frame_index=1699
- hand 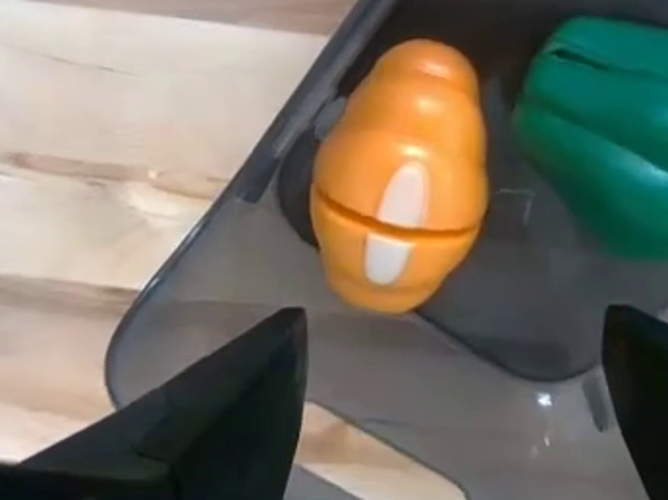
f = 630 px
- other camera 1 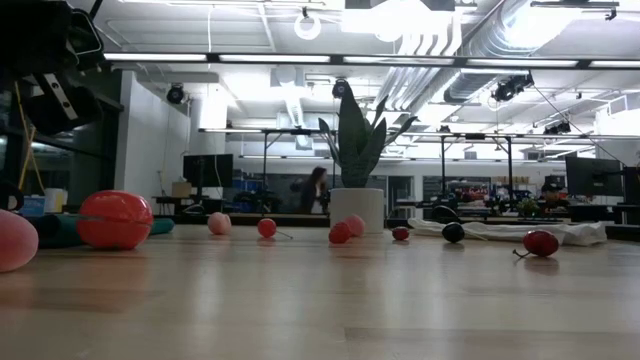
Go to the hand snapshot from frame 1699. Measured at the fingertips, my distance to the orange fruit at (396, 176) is 4.5 cm.
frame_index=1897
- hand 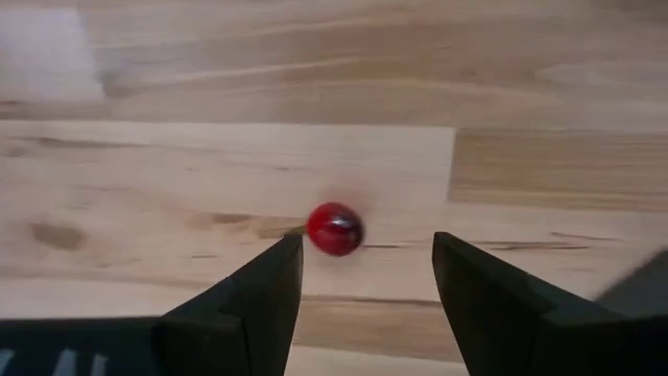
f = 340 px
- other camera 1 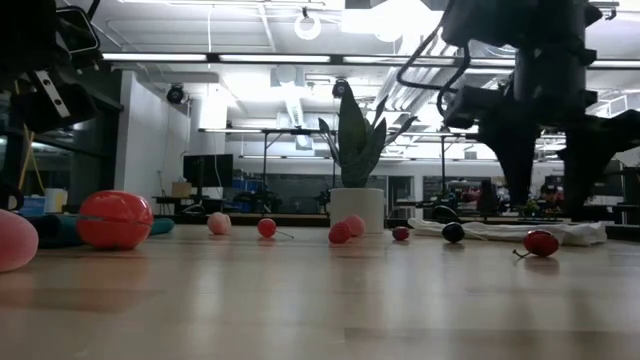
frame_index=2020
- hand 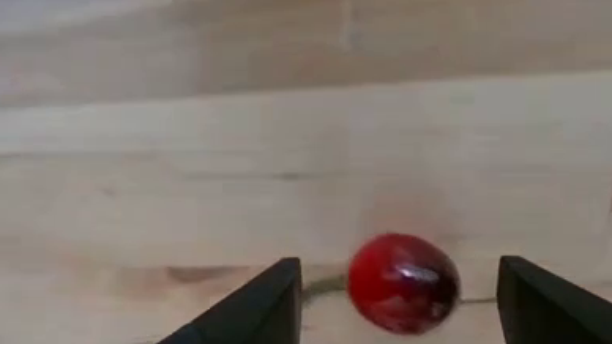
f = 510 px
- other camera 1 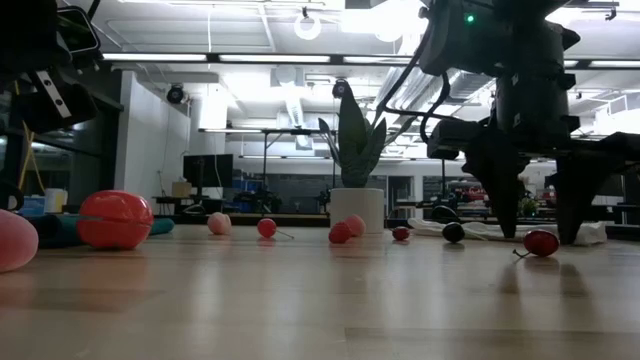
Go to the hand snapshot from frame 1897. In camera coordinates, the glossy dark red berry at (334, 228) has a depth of 13.6 cm.
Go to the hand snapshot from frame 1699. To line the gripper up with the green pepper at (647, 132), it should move 3.8 cm right and 2.9 cm up.
